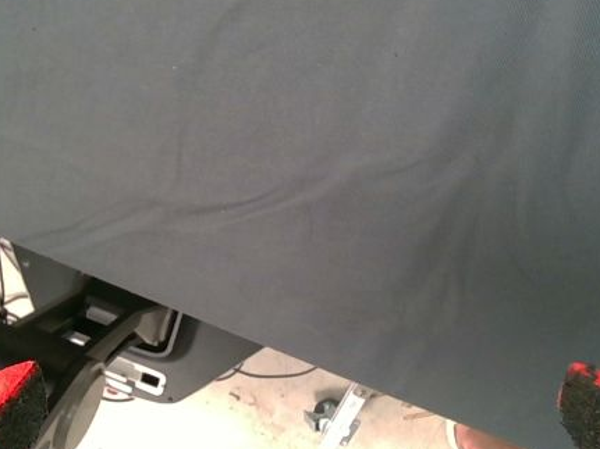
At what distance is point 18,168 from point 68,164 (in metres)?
0.033

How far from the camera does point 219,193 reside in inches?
11.49

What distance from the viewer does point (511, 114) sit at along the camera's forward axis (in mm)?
259

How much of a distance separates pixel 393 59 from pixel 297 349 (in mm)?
173

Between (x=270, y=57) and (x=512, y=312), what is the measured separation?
0.185m

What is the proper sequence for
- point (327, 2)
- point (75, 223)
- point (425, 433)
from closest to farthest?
point (327, 2) → point (75, 223) → point (425, 433)

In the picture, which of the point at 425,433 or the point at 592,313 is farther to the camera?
the point at 425,433

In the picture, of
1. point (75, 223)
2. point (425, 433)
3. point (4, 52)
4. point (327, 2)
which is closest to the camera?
point (327, 2)

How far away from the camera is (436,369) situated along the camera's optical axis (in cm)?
31.5

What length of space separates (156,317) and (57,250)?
0.584 metres

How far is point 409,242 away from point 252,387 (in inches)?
45.14

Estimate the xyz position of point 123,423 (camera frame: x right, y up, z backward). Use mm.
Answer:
(-495, -558, -1446)

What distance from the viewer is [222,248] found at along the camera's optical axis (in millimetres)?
304

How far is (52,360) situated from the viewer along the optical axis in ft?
1.857

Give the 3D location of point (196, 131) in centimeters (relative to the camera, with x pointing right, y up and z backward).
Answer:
(-5.5, 4.9, -28.1)

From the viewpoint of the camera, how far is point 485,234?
0.282m

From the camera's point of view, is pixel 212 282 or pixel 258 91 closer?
pixel 258 91

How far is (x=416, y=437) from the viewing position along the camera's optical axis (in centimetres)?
133.3

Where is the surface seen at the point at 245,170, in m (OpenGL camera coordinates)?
(-0.029, 0.029, -0.285)

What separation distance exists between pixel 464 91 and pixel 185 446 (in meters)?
1.429

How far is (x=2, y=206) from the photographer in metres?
0.313

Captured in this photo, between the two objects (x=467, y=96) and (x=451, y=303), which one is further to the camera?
(x=451, y=303)

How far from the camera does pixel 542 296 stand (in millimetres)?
290
